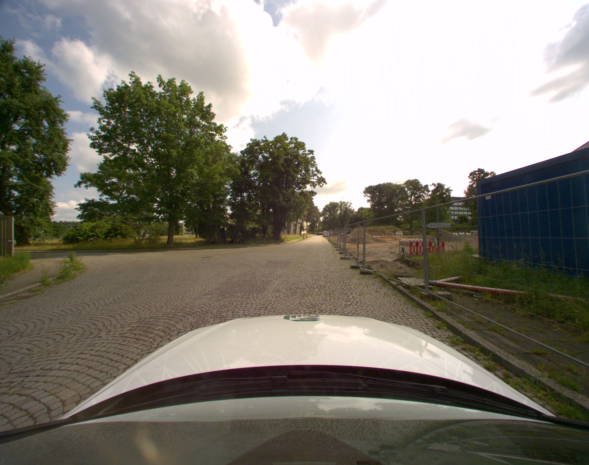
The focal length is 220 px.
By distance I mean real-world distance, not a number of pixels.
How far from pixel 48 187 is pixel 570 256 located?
47154 millimetres

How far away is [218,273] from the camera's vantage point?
8342mm

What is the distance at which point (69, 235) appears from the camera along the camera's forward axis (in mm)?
30451

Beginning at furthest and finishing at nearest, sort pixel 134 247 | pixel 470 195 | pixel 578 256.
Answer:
pixel 134 247, pixel 578 256, pixel 470 195

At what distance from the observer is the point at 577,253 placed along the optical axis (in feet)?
15.4

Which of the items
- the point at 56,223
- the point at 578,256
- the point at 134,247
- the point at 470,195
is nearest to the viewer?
the point at 470,195

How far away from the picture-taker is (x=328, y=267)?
9501 mm

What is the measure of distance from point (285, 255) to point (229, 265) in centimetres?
459

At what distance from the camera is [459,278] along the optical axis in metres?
5.85

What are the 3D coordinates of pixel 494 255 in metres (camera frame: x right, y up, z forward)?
(6.15, -0.77, 6.90)

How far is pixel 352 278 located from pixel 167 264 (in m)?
10.3

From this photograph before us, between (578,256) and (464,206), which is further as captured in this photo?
(578,256)

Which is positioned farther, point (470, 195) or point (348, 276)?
point (348, 276)

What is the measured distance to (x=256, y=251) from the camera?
18672mm

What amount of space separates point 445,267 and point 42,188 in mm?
43692

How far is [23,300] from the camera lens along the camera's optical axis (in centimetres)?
593

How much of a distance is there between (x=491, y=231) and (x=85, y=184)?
176 ft

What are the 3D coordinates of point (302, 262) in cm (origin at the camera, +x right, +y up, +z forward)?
(21, -156, 1100)

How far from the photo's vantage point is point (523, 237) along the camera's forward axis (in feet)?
19.3

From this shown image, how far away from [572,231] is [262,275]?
7940 millimetres

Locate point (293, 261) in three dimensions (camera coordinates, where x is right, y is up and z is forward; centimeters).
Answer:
(-28, -154, 1146)

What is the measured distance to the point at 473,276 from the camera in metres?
5.12

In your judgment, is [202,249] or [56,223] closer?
[202,249]
